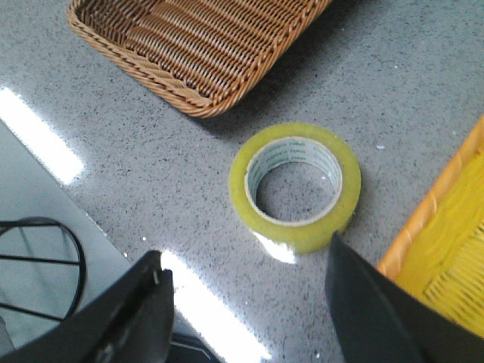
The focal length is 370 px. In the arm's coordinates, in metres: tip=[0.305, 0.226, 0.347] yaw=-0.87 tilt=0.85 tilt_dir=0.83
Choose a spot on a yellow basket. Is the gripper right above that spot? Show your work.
Yellow basket: pixel (434, 259)
Spot straight below the gripper: (290, 334)
Gap right in the picture ≈ 0.111 m
Gap up in the picture ≈ 0.044 m
Picture right, in the arm's axes = (cos(yaw), sin(yaw)) = (cos(-0.87), sin(-0.87)) = (0.645, -0.764)
Picture up, in the arm's axes = (-sin(yaw), cos(yaw)) = (0.764, 0.645)
Move = gap right × picture right + gap up × picture up = 0.111 × (0.645, -0.764) + 0.044 × (0.764, 0.645) = (0.105, -0.056) m
Goal = tip + move = (0.305, 0.226) + (0.105, -0.056) = (0.410, 0.170) m
Length of the move = √(0.105² + (-0.056)²) = 0.119 m
Lined up (within 0.02 m)? 0.119 ≥ 0.02, so no
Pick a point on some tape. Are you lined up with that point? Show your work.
Tape: pixel (288, 143)
Spot straight below the gripper: (290, 334)
Gap right in the picture ≈ 0.013 m
Gap up in the picture ≈ 0.154 m
Picture right, in the arm's axes = (cos(yaw), sin(yaw)) = (cos(-0.87), sin(-0.87)) = (0.645, -0.764)
Picture up, in the arm's axes = (-sin(yaw), cos(yaw)) = (0.764, 0.645)
Move = gap right × picture right + gap up × picture up = 0.013 × (0.645, -0.764) + 0.154 × (0.764, 0.645) = (0.126, 0.089) m
Goal = tip + move = (0.305, 0.226) + (0.126, 0.089) = (0.431, 0.315) m
Length of the move = √(0.126² + 0.089²) = 0.154 m
Lined up (within 0.02 m)? 0.154 ≥ 0.02, so no
